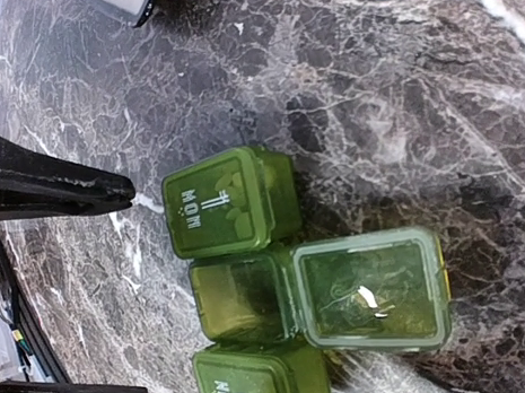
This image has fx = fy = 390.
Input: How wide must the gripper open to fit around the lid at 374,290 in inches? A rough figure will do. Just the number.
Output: 1
